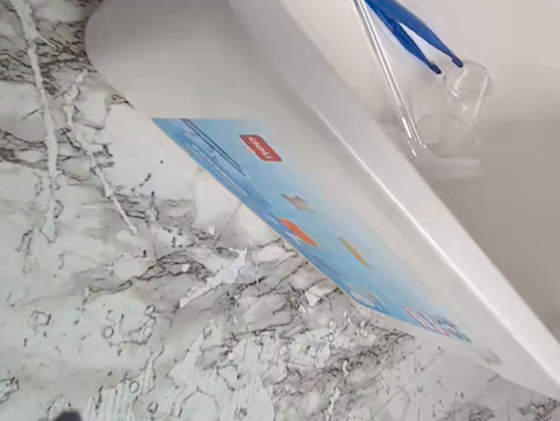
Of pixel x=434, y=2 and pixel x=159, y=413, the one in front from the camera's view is pixel x=159, y=413.
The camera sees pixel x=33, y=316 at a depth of 10.6 inches.
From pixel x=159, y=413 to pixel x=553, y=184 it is 11.1 inches.
